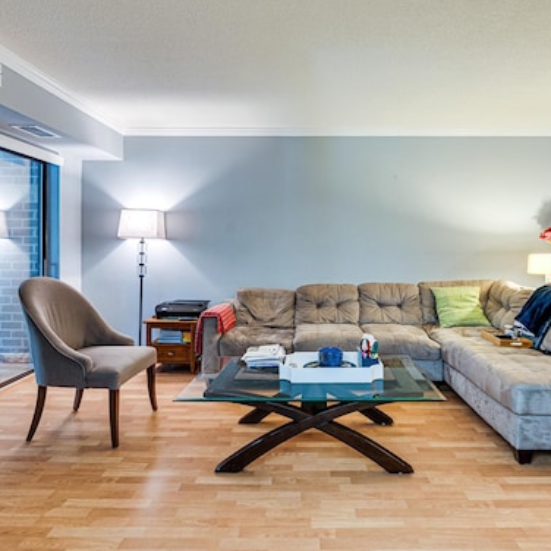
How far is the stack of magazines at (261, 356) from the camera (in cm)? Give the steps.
Opposite edges: (241, 358), (286, 355)
True span ≈ 27.8 cm
Span in the image = sqrt((286 - 241)^2 + (358 - 355)^2) = 45 px
Focal length ≈ 490 px
Depth = focal length * true span / span in the image = 490 * 27.8 / 45 = 302.7 cm
